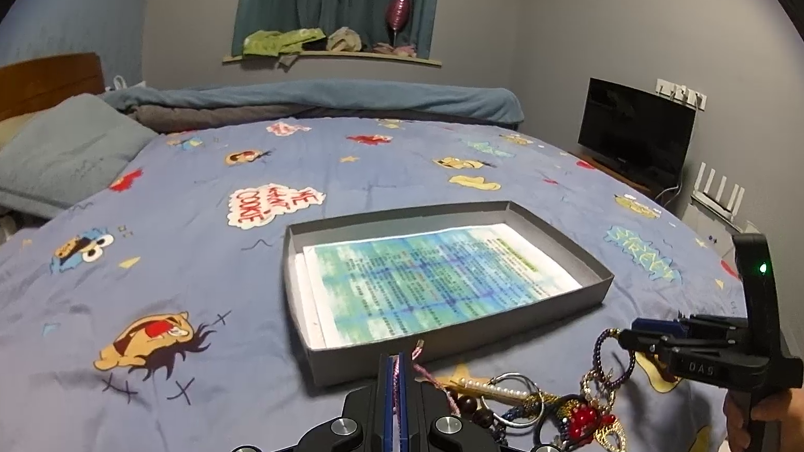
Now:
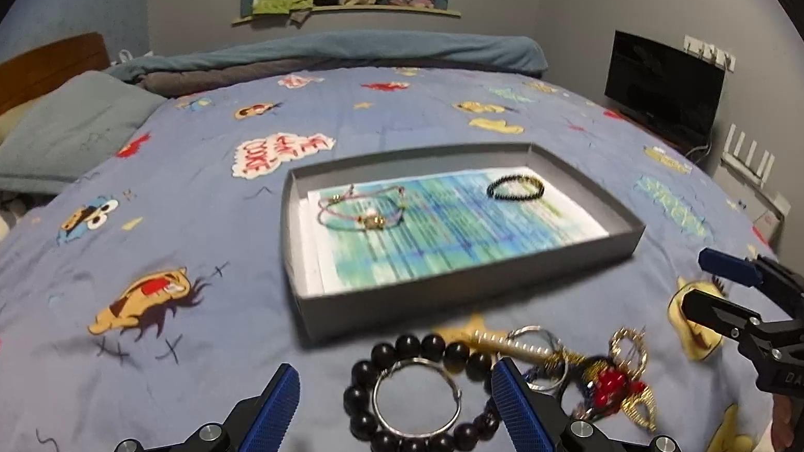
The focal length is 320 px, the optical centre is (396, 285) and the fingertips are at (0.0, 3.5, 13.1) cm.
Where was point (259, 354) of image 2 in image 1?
[270, 399]
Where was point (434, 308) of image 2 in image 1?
[424, 359]
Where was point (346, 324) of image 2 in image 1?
[347, 373]
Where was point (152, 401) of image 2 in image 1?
[163, 440]
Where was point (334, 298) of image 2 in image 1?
[339, 351]
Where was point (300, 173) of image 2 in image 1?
[296, 230]
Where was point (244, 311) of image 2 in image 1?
[251, 359]
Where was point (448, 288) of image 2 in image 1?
[437, 342]
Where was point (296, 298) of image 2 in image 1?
[307, 350]
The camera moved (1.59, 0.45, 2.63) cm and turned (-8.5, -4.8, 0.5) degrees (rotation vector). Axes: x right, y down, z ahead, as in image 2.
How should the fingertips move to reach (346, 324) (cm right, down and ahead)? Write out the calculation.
Match in image 1: (347, 373)
Lens distortion: small
With the camera's turn undone = (347, 373) rotated by (8.5, 4.8, -0.5) degrees = (376, 323)
Parallax in x = 376 - 346 = 30 px
Pixels from centre = 376 - 396 = -20 px
Depth = (focal length * move right - pixels from centre * move ahead) / parallax = (320 * 1.59 - (-20) * 2.63) / 30 = (508.8 - (-52.6)) / 30 = 561.4 / 30 = 18.7 cm
Right of the camera = (x - centre x) * depth / focal length = (346 - 396) * 18.7 / 320 = -2.9 cm
Down from the camera = (y - centre y) * depth / focal length = (324 - 285) * 18.7 / 320 = 2.3 cm
From the fingertips = (right, down, depth) - fingertips = (-2.9, 2.3, 18.7) - (0.0, 3.5, 13.1) = (-2.9, -1.2, 5.6) cm
Would closing now pinch that exact spot? no
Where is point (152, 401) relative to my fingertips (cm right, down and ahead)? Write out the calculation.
Match in image 1: (163, 440)
Lens distortion: too large to triangulate
Depth: about 14.4 cm
Right of the camera: about -15.0 cm
Down from the camera: about 7.2 cm
From the fingertips = (right, down, depth) - fingertips = (-15.0, 7.2, 14.4) - (0.0, 3.5, 13.1) = (-15.0, 3.7, 1.3) cm
Would closing now pinch that exact spot? no
